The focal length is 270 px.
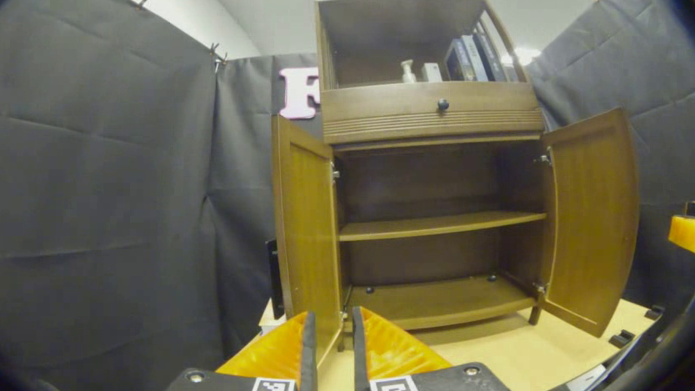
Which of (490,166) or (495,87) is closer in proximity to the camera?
(495,87)

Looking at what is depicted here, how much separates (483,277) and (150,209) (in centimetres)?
130.4

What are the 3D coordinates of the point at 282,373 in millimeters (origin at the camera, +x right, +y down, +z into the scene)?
(-24, 81, 82)

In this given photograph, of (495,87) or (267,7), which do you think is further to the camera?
(267,7)

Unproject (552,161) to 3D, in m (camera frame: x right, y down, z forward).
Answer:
(0.548, -0.090, 0.548)

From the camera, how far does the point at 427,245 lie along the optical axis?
977mm

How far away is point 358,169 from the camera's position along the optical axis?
3.225ft

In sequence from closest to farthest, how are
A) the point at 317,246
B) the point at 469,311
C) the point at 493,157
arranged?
the point at 317,246 < the point at 469,311 < the point at 493,157

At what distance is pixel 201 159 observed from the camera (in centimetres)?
108.5

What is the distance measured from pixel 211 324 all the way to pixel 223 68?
1.550 meters

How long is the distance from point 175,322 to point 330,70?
1.205m

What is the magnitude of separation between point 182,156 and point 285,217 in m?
0.863

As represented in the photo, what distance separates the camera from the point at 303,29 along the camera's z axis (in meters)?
2.280

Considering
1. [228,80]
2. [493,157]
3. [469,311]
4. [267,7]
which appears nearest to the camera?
[469,311]

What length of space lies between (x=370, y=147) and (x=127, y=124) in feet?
2.835

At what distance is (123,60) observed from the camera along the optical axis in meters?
0.625

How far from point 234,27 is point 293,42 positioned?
2.521 feet

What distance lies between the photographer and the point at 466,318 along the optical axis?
2.083ft

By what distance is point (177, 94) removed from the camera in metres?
0.952

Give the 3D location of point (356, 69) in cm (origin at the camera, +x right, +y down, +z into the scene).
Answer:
(4.6, -60.6, 102.0)

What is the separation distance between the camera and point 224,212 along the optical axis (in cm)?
115.4

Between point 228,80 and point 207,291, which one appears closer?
point 207,291

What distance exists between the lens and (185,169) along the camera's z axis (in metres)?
0.981
